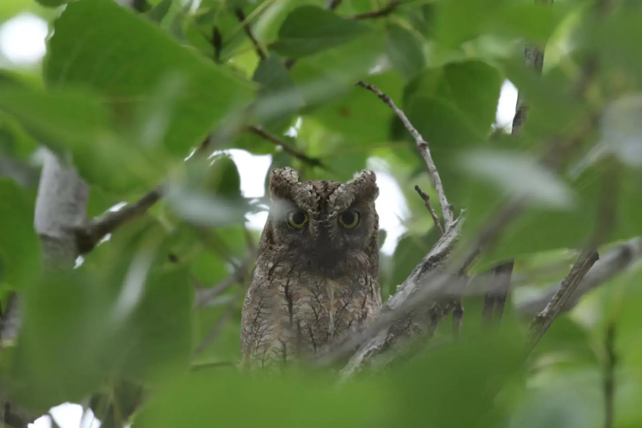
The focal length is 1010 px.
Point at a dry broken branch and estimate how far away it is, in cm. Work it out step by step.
Location: (422, 152)
Opposite edges: (360, 80), (452, 221)
Apparent size = √((452 − 360)² + (221 − 80)²) = 168 px
Actual size ≈ 8.1 cm
Distance from the camera = focal length × actual size / apparent size = 1010 × 8.1 / 168 = 48.7 cm
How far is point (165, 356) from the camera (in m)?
0.347
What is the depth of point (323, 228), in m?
0.671
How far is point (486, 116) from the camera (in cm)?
54.0
